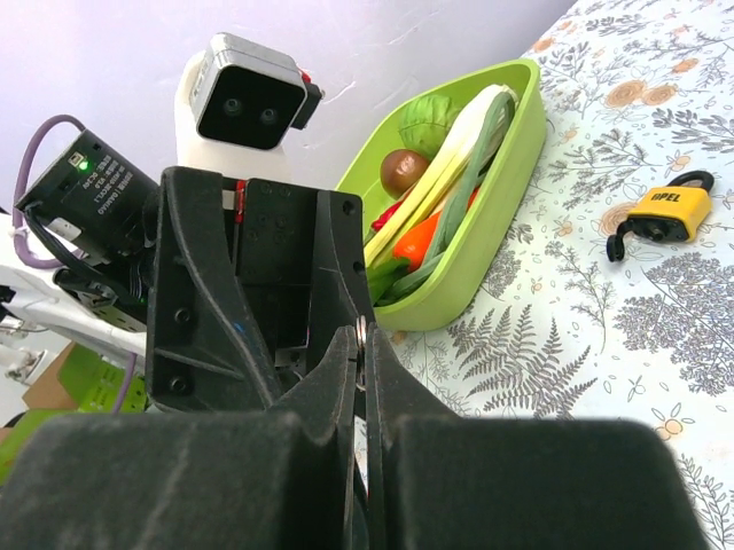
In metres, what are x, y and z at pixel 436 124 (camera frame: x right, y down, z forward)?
(0.086, -0.195, 0.563)

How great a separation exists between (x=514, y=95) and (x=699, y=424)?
0.39m

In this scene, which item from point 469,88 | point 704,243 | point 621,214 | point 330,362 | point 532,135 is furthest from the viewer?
point 469,88

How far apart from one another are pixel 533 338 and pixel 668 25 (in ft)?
1.33

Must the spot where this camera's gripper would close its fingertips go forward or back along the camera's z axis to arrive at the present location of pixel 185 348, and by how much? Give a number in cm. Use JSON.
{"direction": "forward", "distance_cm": 3.7}

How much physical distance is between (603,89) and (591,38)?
0.423ft

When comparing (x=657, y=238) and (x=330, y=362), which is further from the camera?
(x=657, y=238)

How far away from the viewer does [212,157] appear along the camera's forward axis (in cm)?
21.3

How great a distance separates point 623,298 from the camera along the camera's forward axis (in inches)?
13.94

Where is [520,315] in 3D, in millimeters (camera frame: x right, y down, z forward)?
(140, 33, 412)

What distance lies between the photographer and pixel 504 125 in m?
0.47

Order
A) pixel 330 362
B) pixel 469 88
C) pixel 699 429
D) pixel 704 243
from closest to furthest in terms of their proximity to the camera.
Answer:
pixel 330 362, pixel 699 429, pixel 704 243, pixel 469 88

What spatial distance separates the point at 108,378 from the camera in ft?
2.79

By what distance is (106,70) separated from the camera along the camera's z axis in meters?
0.59

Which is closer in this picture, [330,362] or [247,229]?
[330,362]

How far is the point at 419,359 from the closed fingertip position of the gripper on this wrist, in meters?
0.33

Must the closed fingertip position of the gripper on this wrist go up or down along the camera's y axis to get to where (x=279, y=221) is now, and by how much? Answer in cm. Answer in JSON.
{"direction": "up", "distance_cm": 4.6}

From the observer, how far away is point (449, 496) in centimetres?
3.1

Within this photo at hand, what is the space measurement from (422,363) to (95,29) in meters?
0.58

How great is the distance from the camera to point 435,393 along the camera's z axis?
42.5cm

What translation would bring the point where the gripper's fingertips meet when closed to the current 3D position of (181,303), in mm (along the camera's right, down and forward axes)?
(-75, -10, 36)

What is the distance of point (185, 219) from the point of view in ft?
0.56

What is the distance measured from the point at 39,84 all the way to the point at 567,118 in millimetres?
663

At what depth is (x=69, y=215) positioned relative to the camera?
0.22 m

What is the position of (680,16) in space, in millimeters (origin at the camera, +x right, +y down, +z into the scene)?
(348, -293, 496)

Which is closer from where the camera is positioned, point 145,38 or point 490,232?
point 490,232

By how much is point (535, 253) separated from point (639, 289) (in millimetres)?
109
